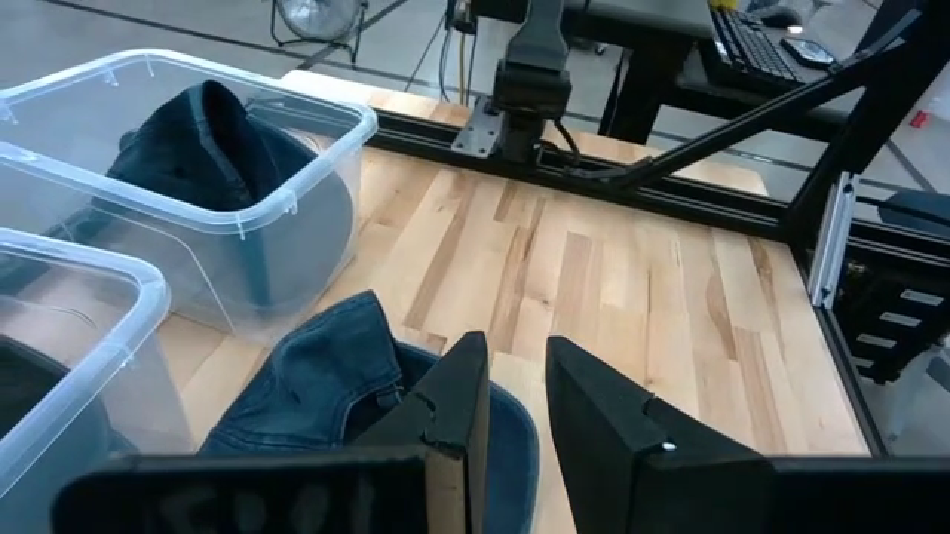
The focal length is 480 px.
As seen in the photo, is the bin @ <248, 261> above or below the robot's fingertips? Above
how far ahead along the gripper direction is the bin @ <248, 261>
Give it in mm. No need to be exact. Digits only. 209
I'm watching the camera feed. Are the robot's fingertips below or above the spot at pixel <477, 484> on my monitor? Above
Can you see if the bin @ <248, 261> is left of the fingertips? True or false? True
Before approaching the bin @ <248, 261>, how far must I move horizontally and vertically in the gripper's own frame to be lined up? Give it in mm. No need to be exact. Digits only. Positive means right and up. [-167, -49]
